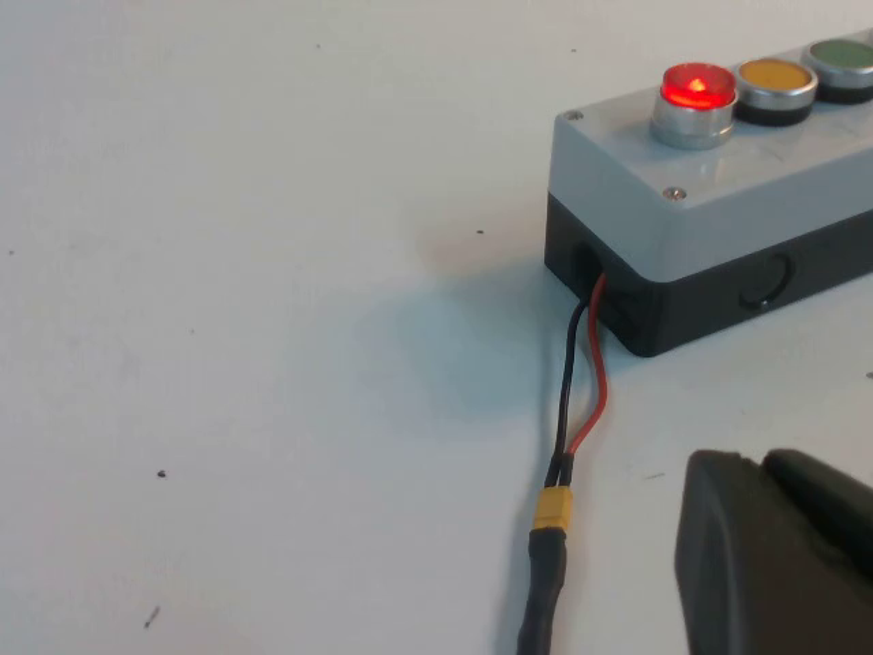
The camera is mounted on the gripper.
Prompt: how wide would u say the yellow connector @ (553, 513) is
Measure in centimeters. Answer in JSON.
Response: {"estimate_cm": 1.0}

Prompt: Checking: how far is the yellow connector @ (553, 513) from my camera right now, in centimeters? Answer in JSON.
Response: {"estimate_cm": 24.7}

